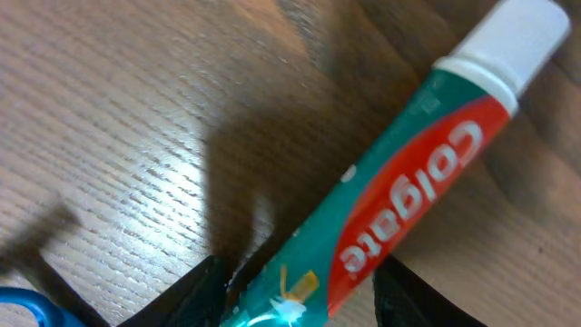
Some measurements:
> Give the horizontal offset in the image from the fingertips to the toothpaste tube at (463,105). Answer in centimeters. Reply in plain English.
The lateral offset of the toothpaste tube at (463,105) from the gripper fingertips is 4.0 cm right.
> Let me know the depth of the toothpaste tube at (463,105). Answer in centimeters. Reply in plain English.
The toothpaste tube at (463,105) appears at a camera distance of 6.7 cm.
> In camera terms, does the TCP go up or down to point at the toothpaste tube at (463,105)? Reply in plain English.
The gripper, to aim squarely at the toothpaste tube at (463,105), must move in the image up.
